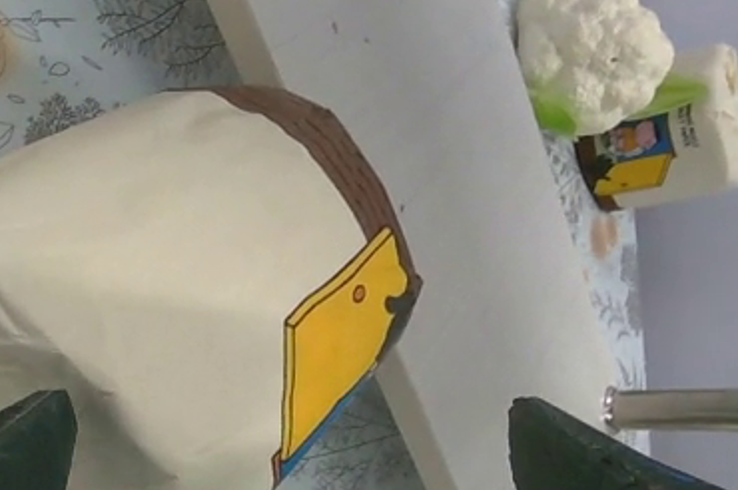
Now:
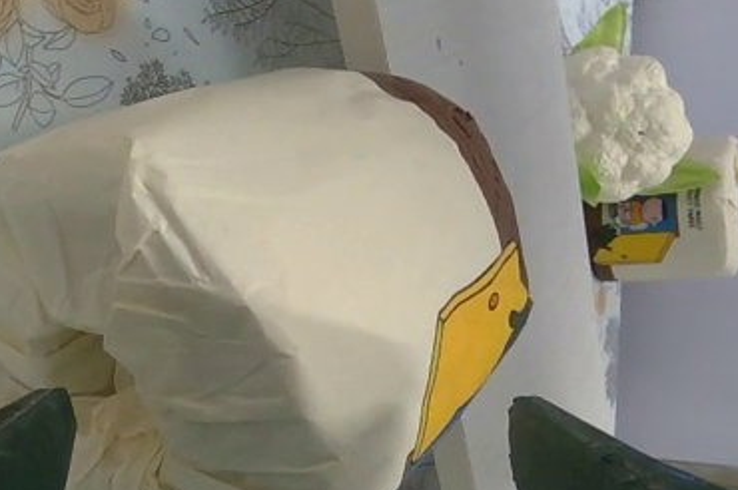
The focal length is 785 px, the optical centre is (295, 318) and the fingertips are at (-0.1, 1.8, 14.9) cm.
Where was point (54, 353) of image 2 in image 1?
out of view
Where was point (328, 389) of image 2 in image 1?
[155, 416]
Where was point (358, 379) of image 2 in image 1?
[188, 401]
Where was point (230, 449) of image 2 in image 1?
[89, 476]
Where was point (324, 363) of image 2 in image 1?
[148, 392]
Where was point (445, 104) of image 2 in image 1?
[300, 107]
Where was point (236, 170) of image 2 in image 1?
[51, 226]
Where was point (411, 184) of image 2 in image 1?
[249, 200]
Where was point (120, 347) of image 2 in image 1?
out of view
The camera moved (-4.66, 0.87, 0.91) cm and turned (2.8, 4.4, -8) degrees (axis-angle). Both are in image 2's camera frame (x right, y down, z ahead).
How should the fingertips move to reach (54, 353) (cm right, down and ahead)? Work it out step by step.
Match in image 1: out of view, so can't triangulate
Estimated depth ≈ 16.9 cm
Right of the camera = (x - centre x) * depth / focal length = (54 - 295) * 16.9 / 785 = -5.2 cm
Down from the camera = (y - centre y) * depth / focal length = (353 - 318) * 16.9 / 785 = 0.8 cm
Offset = (right, down, depth) - fingertips = (-5.2, 0.8, 16.9) - (-0.1, 1.8, 14.9) = (-5.1, -1.0, 2.0) cm
Between the fingers? no
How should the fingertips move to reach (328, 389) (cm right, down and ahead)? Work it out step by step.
Match in image 1: (155, 416)
Lens distortion: small
With the camera's turn undone = (155, 416) rotated by (-2.8, -4.4, 8) degrees = (75, 432)
Parallax in x = 75 - 328 = -253 px
Pixels from centre = 75 - 295 = -220 px
Depth = (focal length * move right - pixels from centre * move ahead) / parallax = (785 * (-4.66) - (-220) * 0.91) / (-253) = (-3658.1 - (-200.2)) / (-253) = -3457.9 / (-253) = 13.7 cm
Right of the camera = (x - centre x) * depth / focal length = (328 - 295) * 13.7 / 785 = 0.6 cm
Down from the camera = (y - centre y) * depth / focal length = (389 - 318) * 13.7 / 785 = 1.2 cm
Offset = (right, down, depth) - fingertips = (0.6, 1.2, 13.7) - (-0.1, 1.8, 14.9) = (0.7, -0.6, -1.2) cm
Between the fingers? maybe
